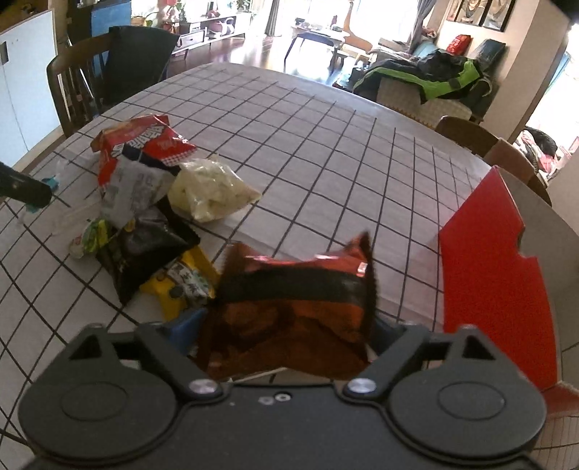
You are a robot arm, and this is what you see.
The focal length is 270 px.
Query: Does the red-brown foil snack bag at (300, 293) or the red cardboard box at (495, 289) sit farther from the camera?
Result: the red cardboard box
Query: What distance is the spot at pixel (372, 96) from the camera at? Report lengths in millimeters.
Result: Looks like 1592 mm.
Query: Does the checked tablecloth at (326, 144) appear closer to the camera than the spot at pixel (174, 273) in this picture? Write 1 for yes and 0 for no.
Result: 0
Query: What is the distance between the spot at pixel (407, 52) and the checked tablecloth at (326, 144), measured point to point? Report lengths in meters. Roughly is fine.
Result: Roughly 4.12 m.
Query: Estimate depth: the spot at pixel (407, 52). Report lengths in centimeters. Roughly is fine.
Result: 288 cm from the camera.
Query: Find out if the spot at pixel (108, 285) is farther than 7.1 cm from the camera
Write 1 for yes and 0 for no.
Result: 1
